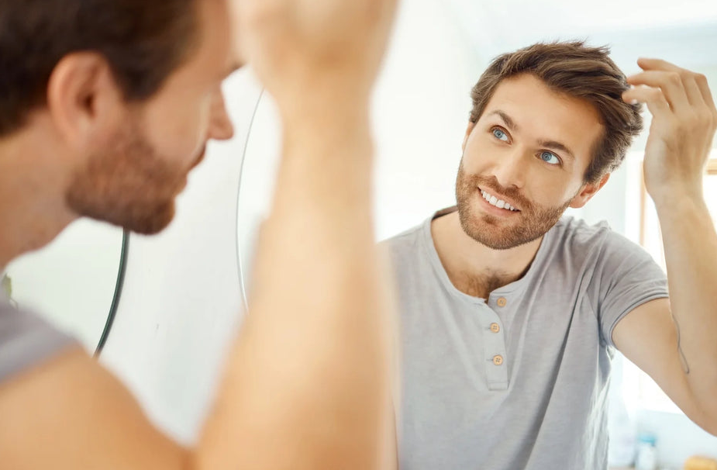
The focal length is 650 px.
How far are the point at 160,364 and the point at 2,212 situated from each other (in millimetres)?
269

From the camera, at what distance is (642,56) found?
48cm

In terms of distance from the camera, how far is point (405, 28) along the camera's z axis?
0.54 metres

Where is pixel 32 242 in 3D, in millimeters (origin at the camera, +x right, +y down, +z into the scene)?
(-225, 5, 455)

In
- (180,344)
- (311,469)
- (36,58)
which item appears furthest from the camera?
(180,344)

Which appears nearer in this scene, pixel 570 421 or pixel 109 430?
pixel 109 430

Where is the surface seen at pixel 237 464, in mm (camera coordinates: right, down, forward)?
(-52, 98, 278)

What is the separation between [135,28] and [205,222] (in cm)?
27

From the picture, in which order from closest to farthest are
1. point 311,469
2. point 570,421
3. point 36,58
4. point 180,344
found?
1. point 311,469
2. point 36,58
3. point 570,421
4. point 180,344

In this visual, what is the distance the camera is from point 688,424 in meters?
0.47

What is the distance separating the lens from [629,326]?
47 centimetres

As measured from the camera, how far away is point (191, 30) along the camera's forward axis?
0.41 meters

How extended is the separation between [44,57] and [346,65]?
0.21m

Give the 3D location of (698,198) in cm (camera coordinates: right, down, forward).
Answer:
(25, -3, 46)

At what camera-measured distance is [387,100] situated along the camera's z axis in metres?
0.54

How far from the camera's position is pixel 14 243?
17.5 inches

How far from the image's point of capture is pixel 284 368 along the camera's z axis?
0.28m

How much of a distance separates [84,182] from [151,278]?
254mm

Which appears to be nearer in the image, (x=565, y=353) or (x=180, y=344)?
(x=565, y=353)

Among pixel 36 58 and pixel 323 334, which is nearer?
pixel 323 334

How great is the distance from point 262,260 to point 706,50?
0.38 metres

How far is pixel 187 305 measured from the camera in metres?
0.67

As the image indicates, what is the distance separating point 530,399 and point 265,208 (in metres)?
0.29
